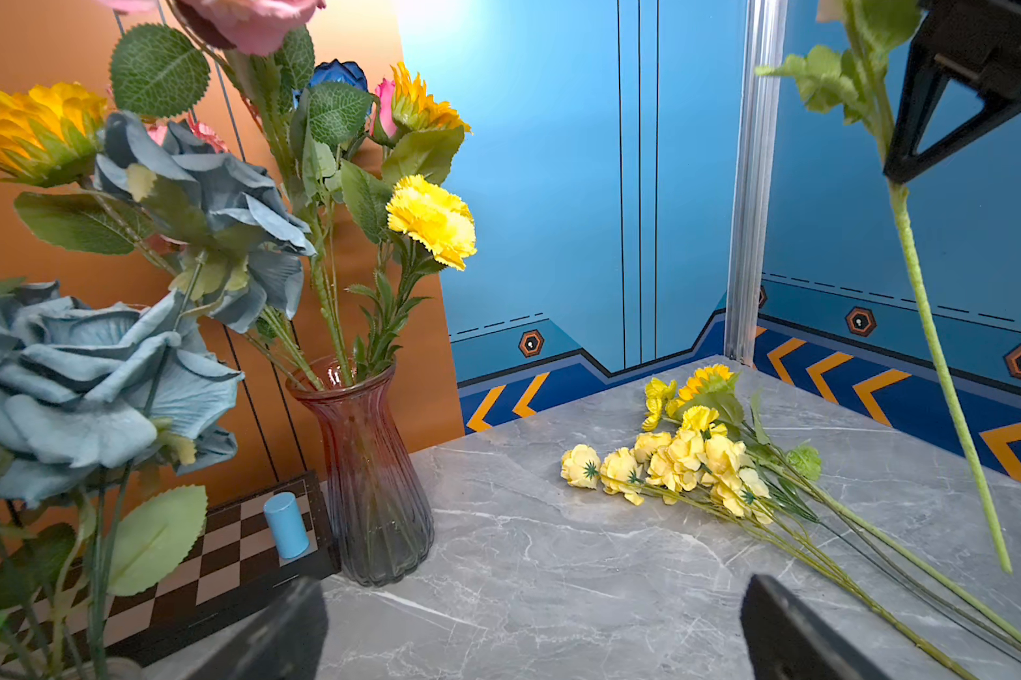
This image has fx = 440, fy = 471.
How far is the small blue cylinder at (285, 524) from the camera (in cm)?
43.4
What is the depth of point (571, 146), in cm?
66.8
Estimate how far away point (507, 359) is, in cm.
72.5
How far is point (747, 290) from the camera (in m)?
0.856
